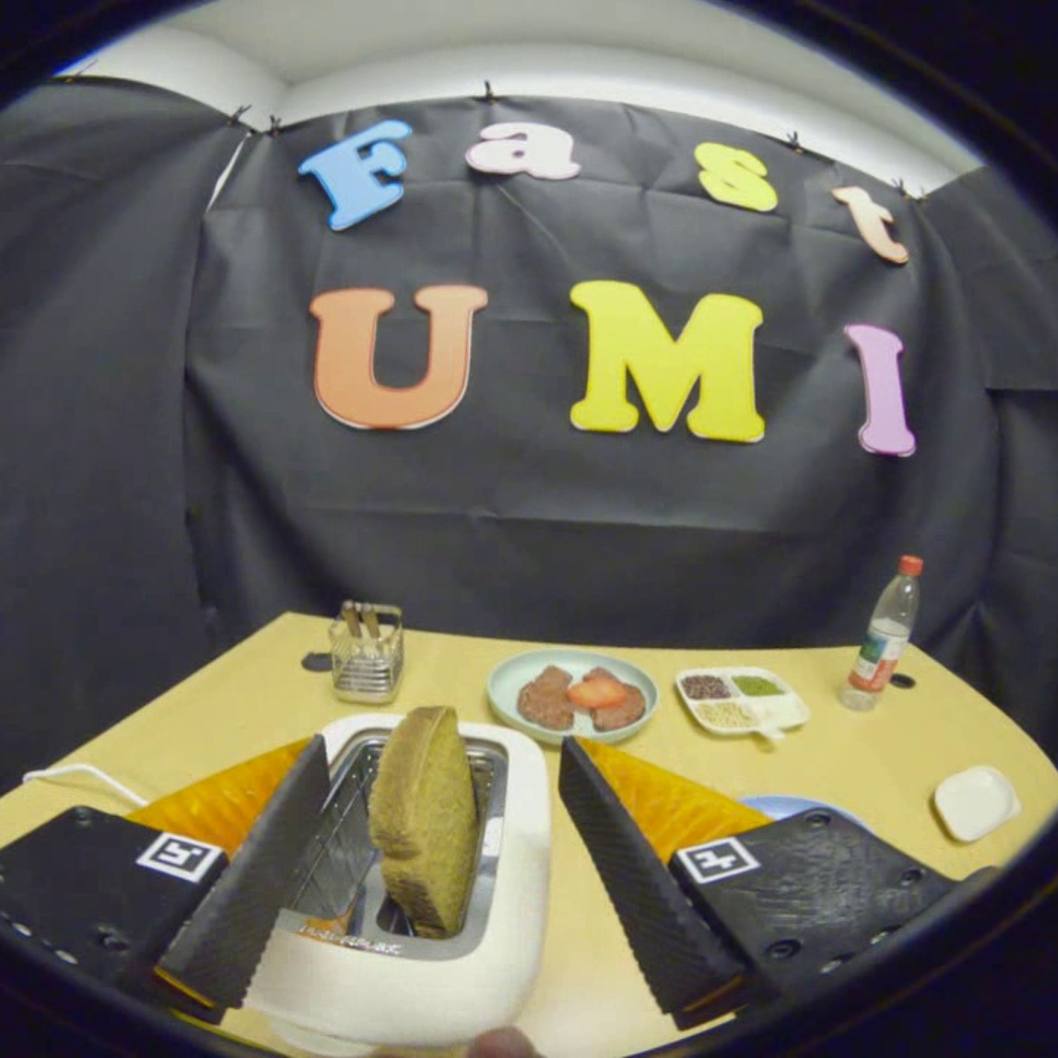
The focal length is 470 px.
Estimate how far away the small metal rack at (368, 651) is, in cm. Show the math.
Physical span ~ 8.3 cm
Opposite edges: (329, 652), (403, 652)
Span in the image = 403 - 329 = 74 px
Distance = focal length * physical span / span in the image = 470 * 8.3 / 74 = 52.7 cm
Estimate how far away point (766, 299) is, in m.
0.644
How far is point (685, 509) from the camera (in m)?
0.751
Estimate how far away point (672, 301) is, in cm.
68.3
